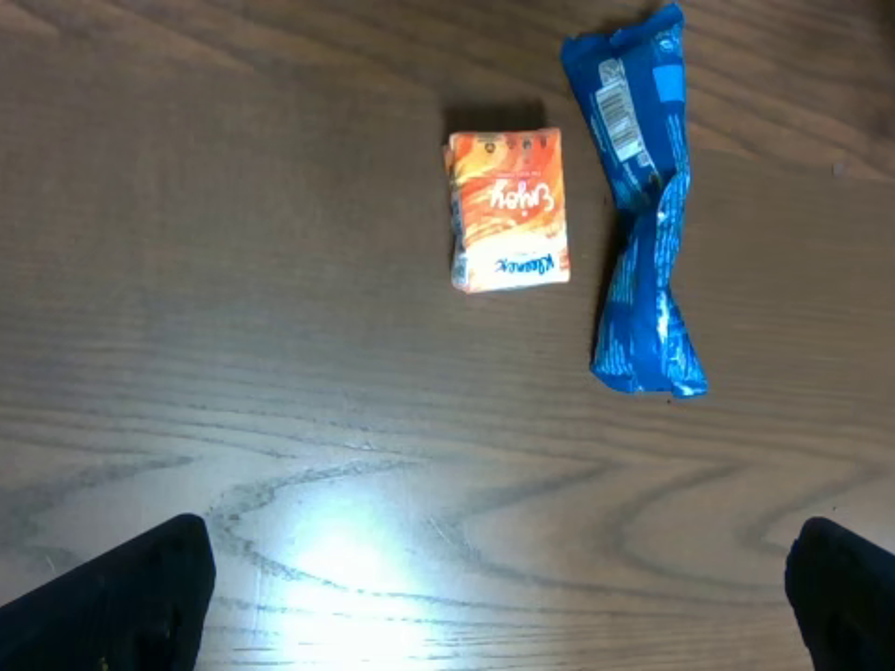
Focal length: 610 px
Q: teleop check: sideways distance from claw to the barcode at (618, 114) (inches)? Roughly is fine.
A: 2 in to the right
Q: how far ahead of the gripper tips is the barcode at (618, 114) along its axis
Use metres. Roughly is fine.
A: ~0.24 m
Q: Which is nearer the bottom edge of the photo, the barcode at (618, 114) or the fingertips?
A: the fingertips
